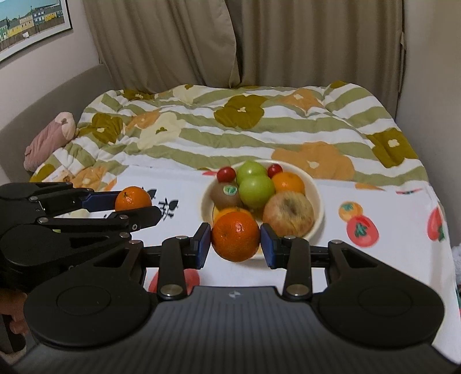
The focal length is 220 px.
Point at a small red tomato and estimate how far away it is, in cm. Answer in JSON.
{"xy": [226, 174], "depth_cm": 36.8}
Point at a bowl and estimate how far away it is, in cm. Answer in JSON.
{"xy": [313, 194], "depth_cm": 34.0}
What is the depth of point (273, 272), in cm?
27.6
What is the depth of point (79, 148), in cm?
89.9
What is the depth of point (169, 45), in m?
1.181
